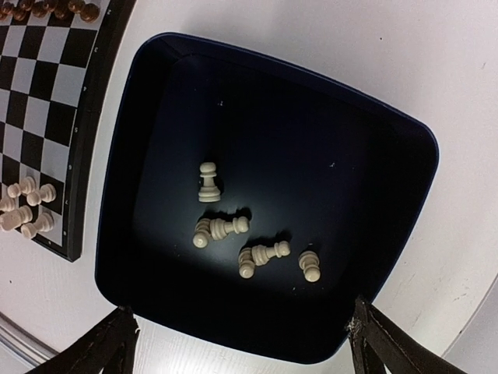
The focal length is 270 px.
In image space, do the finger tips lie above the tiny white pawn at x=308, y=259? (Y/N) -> N.
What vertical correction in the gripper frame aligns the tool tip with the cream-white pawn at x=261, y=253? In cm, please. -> For the arm to point straight at the cream-white pawn at x=261, y=253, its up/down shift in the gripper frame is 4.1 cm down.
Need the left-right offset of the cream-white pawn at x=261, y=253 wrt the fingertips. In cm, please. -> The TCP must translate sideways to align with the cream-white pawn at x=261, y=253, by 1.5 cm right.
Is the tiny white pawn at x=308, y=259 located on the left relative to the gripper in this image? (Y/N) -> N
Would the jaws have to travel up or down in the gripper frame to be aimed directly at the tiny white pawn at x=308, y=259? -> In gripper coordinates, pointing straight at the tiny white pawn at x=308, y=259 requires the gripper to move down.
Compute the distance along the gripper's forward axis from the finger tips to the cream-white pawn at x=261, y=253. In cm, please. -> Depth-wise, along the approach, the cream-white pawn at x=261, y=253 lies in front of the fingers by 9.0 cm.
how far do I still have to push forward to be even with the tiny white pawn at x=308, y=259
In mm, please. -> Along the tool axis, the tiny white pawn at x=308, y=259 sits beyond the tool tip by 89 mm.
